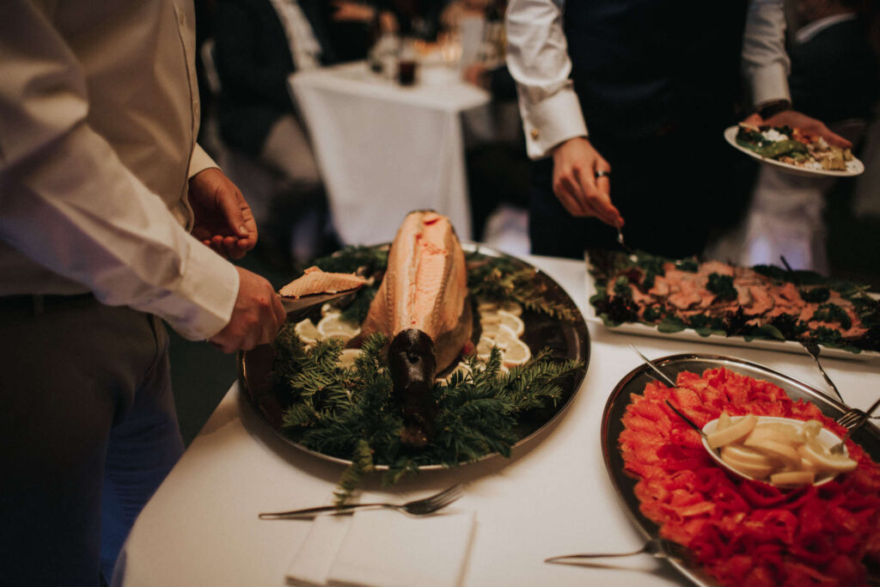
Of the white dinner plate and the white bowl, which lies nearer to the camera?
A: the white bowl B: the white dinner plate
A: the white bowl

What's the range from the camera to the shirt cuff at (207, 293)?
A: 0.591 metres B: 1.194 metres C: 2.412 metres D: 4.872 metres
A: 0.591 metres

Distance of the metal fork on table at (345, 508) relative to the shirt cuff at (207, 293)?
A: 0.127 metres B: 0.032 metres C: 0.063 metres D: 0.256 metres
D: 0.256 metres

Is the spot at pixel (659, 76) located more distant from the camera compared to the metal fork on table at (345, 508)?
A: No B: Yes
B: Yes

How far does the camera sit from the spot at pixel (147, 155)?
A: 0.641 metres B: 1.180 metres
A: 0.641 metres

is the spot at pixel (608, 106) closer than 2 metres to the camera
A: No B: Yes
B: Yes

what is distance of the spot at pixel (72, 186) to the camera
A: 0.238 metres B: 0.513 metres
B: 0.513 metres

